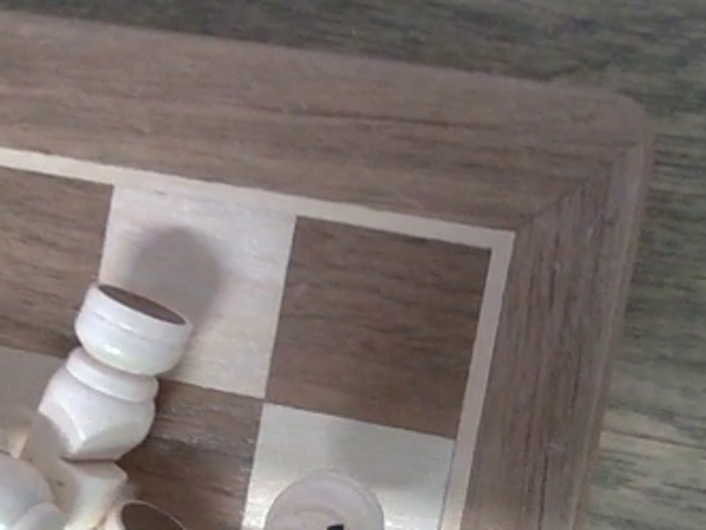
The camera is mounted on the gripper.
**Question:** hey which is further back, pixel (x=208, y=32) or pixel (x=446, y=83)
**Answer:** pixel (x=208, y=32)

**Question:** what is distance of pixel (x=249, y=268) to the camera
(Unit: metres)
**Answer:** 0.132 meters

**Question:** Give me the depth of pixel (x=386, y=289). (Unit: metres)
**Answer:** 0.131 meters

**Question:** distance camera pixel (x=77, y=355)
(Unit: metres)
**Answer:** 0.121 meters

**Question:** What distance separates pixel (x=509, y=96) from the camera? (Unit: metres)
**Answer:** 0.131 meters

**Question:** Range to pixel (x=321, y=291)? (Unit: metres)
**Answer:** 0.132 meters

**Question:** For the log: distance between pixel (x=321, y=291) and pixel (x=386, y=289)? (Unit: metres)
**Answer:** 0.010 meters

